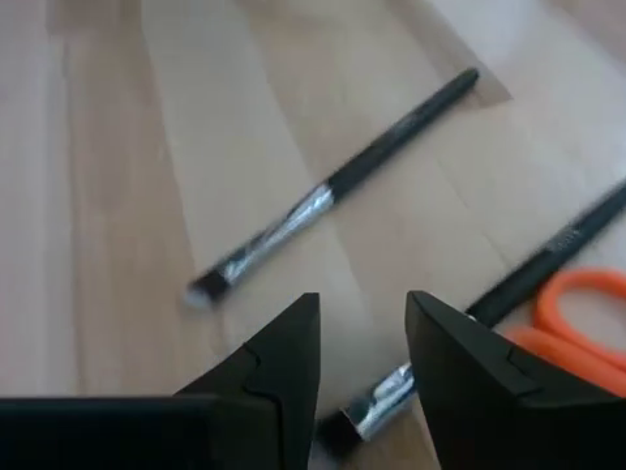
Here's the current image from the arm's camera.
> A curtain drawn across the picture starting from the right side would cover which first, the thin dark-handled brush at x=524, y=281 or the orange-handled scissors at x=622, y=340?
the orange-handled scissors
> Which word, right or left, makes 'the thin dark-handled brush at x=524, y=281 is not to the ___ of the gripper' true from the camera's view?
left
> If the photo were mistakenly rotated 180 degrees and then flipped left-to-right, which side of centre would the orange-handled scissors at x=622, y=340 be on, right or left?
right
